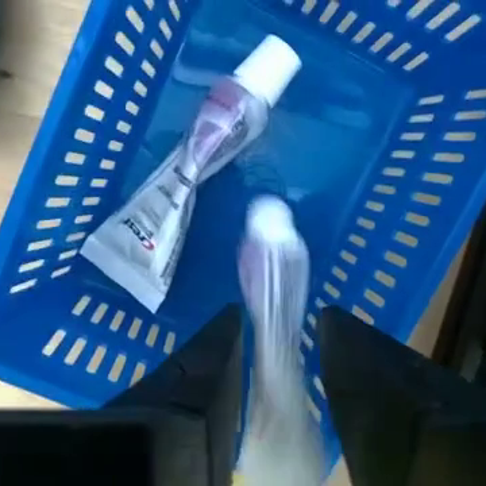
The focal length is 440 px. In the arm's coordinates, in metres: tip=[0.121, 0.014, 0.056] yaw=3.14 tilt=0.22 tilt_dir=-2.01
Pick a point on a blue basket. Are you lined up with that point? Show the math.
Blue basket: pixel (45, 243)
Spot straight below the gripper: (245, 264)
Error right in the picture ≈ -0.066 m
Error up in the picture ≈ 0.015 m
Picture right, in the arm's axes = (cos(yaw), sin(yaw)) = (cos(3.14), sin(3.14)) = (-1.000, 0.002)
Picture up, in the arm's axes = (-sin(yaw), cos(yaw)) = (-0.002, -1.000)
Move = error right × picture right + error up × picture up = -0.066 × (-1.000, 0.002) + 0.015 × (-0.002, -1.000) = (0.066, -0.015) m
Goal = tip + move = (0.121, 0.014) + (0.066, -0.015) = (0.187, -0.001) m
Distance to move = √(0.066² + (-0.015)²) = 0.068 m
Lined up (within 0.02 m)? 0.068 ≥ 0.02, so no
